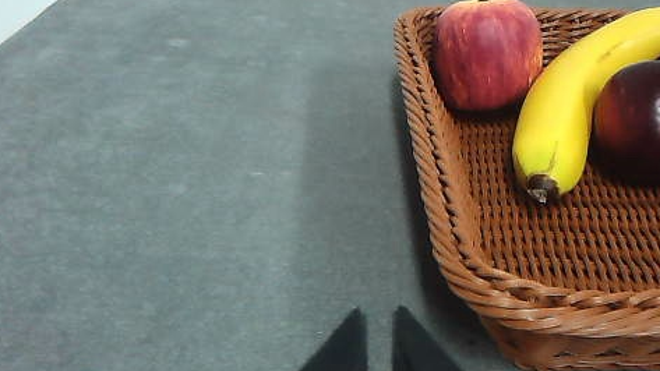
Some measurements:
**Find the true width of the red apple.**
65 mm

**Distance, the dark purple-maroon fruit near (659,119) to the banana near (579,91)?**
49 mm

